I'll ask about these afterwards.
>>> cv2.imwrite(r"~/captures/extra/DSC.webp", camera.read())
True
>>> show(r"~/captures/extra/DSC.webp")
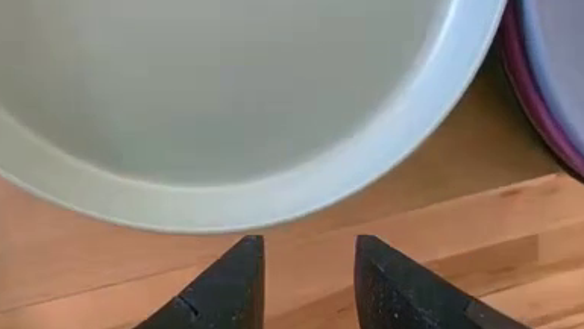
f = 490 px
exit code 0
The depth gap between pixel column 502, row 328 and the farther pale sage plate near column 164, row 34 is 9.4 centimeters.
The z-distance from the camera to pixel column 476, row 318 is 6.9 centimeters.
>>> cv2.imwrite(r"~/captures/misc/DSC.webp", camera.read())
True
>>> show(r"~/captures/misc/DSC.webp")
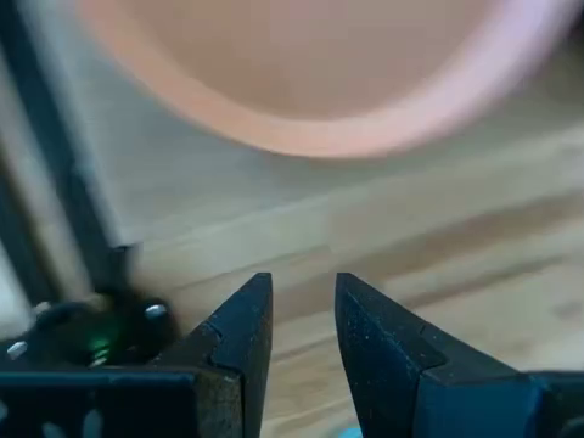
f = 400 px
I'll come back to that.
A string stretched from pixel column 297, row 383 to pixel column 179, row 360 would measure 36.8 centimeters.
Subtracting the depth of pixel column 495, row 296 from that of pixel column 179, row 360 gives -37.0 centimeters.
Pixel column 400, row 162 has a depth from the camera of 35.0 centimeters.
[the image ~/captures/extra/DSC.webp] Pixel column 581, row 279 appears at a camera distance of 44.5 centimeters.
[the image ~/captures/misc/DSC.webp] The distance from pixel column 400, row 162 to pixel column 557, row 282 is 25.4 centimeters.
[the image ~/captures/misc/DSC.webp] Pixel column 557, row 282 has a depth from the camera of 44.9 centimeters.
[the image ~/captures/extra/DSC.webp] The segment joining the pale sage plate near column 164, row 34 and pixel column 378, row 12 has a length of 7.3 centimeters.
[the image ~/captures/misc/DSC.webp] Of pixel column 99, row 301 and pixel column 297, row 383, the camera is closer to pixel column 99, row 301.
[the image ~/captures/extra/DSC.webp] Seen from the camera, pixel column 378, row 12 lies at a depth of 17.0 centimeters.
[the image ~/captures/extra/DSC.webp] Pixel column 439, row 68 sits 16.7 centimeters from the camera.
